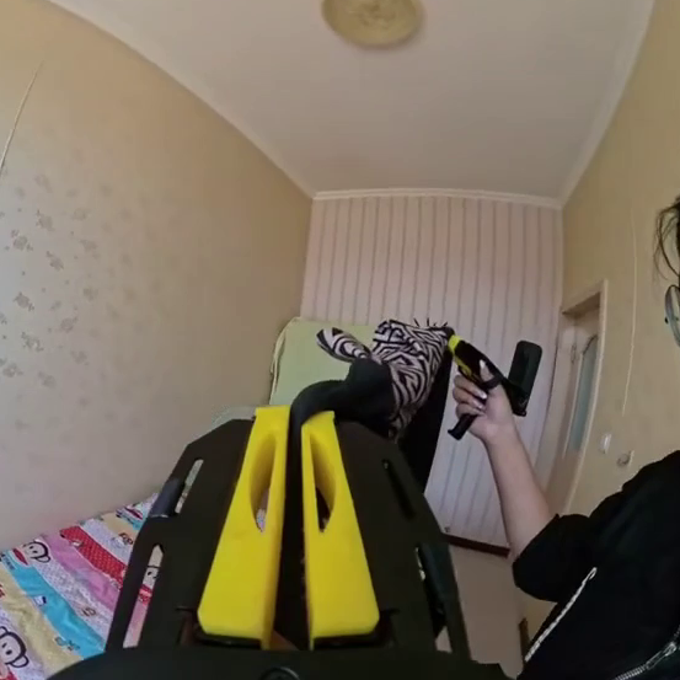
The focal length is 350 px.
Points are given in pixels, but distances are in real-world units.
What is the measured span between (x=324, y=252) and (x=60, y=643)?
3.349 m

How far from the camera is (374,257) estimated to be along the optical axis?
10.457 ft

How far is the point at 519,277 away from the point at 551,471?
1646 mm

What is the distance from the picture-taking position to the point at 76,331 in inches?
49.94

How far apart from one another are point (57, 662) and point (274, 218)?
3.004m

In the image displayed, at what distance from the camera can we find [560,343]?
2714mm

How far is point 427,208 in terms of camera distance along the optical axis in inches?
122.37

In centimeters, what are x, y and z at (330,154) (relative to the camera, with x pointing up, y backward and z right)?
(146.0, -258.0, -4.1)

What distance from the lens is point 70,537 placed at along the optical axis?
107.2cm

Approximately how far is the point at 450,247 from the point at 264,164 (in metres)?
1.681

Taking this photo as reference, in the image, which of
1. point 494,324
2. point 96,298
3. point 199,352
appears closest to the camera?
point 96,298

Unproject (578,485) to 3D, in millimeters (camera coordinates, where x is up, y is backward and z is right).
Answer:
(-780, -1722, 1483)

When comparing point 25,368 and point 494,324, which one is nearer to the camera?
point 25,368

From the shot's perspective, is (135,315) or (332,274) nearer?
(135,315)

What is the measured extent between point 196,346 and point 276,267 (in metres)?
1.108

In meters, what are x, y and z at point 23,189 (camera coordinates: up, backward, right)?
(0.689, -0.968, -1.199)

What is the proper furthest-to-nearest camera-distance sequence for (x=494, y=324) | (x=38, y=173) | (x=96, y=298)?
(x=494, y=324), (x=96, y=298), (x=38, y=173)

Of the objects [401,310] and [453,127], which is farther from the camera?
[401,310]

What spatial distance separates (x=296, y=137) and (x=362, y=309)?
1527 millimetres

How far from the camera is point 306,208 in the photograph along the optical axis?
10.801 ft

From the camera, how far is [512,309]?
282.4 cm

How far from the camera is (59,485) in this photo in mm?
1136

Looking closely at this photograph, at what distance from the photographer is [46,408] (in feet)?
3.656
